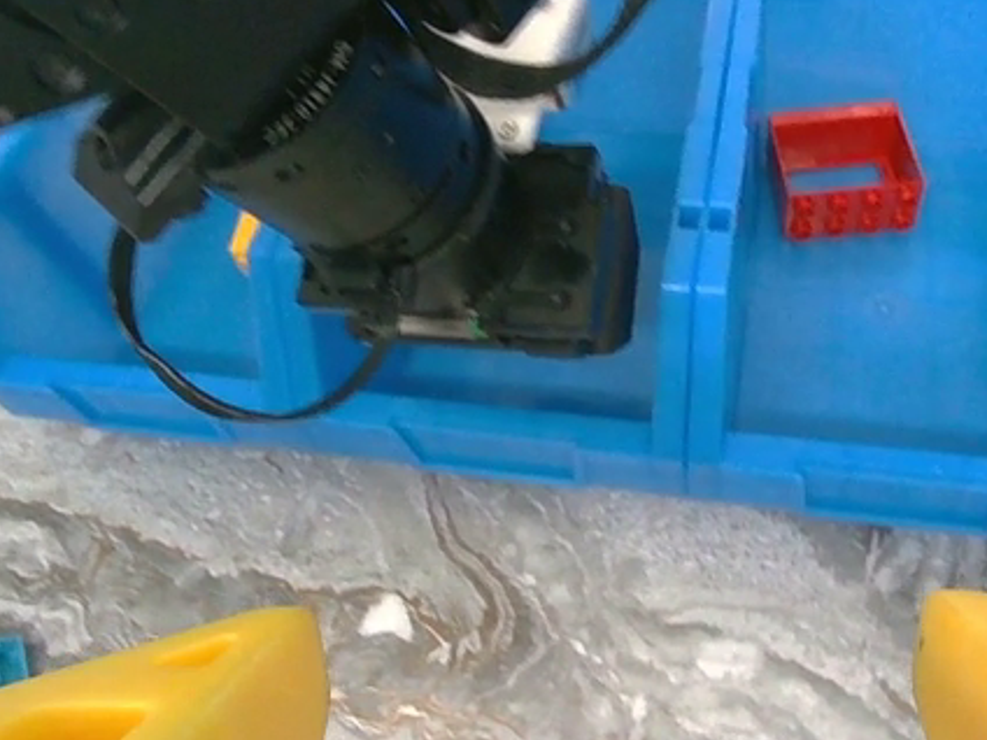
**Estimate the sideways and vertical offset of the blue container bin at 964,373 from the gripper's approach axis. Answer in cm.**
15.4 cm right / 12.5 cm down

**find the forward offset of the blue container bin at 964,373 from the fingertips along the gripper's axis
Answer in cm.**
27.1 cm

